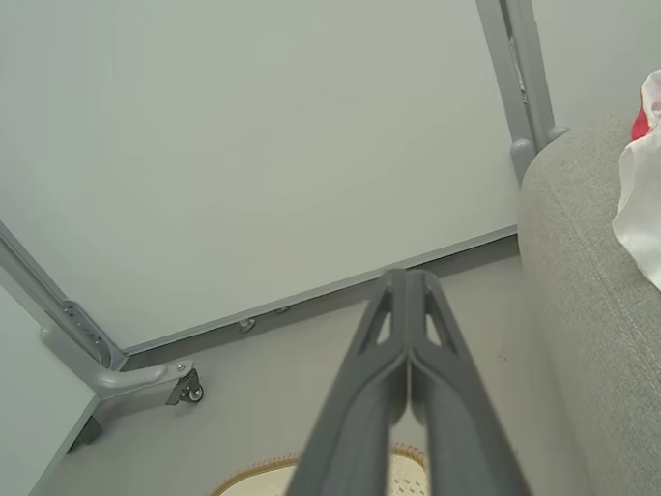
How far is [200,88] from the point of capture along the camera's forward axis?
0.801 meters

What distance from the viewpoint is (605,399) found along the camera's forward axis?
0.275 metres

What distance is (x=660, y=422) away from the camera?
0.227m

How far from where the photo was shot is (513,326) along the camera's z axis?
0.753 metres

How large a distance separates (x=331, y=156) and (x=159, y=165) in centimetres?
30.9

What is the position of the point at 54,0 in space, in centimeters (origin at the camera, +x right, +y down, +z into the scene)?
(-41.7, -37.6, 75.6)

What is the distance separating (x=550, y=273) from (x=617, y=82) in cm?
50.2

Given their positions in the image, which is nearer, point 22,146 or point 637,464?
point 637,464

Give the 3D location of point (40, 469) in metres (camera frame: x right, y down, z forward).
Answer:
(-0.492, 0.378, 0.859)

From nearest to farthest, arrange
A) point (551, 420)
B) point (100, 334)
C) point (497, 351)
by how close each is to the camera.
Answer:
point (551, 420), point (497, 351), point (100, 334)

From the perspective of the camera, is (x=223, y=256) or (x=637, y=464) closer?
(x=637, y=464)

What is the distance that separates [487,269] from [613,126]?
500 mm

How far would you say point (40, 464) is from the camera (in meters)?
0.862

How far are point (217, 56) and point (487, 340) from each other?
0.631m

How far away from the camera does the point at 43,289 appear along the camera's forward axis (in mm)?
1034

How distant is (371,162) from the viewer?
83.0 cm

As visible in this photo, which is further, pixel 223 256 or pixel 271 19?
pixel 223 256

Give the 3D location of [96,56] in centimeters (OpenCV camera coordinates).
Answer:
(-37.1, -30.5, 79.4)

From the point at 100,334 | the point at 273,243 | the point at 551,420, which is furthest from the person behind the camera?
the point at 100,334

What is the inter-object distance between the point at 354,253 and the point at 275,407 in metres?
0.315

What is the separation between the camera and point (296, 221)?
35.78 inches

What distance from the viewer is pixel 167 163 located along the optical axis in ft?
2.882

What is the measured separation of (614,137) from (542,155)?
0.298ft
